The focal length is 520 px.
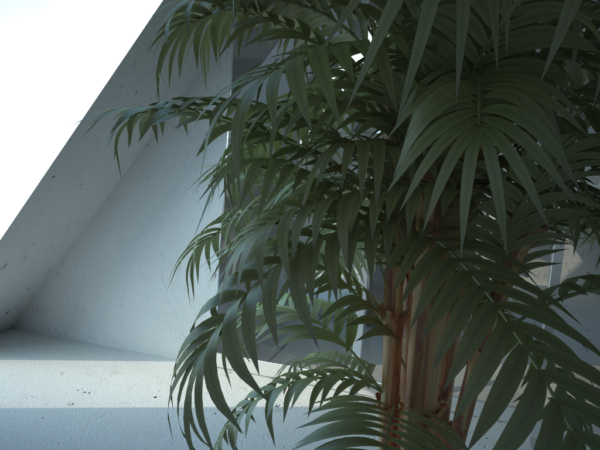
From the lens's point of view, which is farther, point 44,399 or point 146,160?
point 146,160

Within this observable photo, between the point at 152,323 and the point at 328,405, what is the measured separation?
1.71 metres

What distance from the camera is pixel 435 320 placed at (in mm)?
481

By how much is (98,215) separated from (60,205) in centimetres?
26

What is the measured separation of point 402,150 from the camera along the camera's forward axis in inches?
18.5

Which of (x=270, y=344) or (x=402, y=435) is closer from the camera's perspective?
(x=402, y=435)

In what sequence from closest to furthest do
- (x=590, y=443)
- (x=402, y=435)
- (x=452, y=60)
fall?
1. (x=590, y=443)
2. (x=452, y=60)
3. (x=402, y=435)

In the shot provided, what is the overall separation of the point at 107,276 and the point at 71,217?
0.30 metres

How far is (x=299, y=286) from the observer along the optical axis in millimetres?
528

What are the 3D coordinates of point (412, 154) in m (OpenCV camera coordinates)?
(0.10, -0.06, 0.45)

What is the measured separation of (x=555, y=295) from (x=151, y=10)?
1541 millimetres

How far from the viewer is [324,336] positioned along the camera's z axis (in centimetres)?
77

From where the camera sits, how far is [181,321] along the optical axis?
2.16 m

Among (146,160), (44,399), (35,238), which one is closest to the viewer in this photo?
(44,399)

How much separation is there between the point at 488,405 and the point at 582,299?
7.28ft

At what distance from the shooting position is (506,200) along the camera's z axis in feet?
1.84

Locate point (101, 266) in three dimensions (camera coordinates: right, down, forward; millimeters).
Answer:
(-856, 181, 2243)

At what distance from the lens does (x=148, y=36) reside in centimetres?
166

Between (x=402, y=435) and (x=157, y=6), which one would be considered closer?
(x=402, y=435)

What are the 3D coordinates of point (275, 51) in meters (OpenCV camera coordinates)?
(-0.09, -0.65, 1.96)

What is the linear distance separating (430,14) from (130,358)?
211 cm

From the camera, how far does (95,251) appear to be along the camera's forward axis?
2.25m

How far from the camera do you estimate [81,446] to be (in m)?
1.47
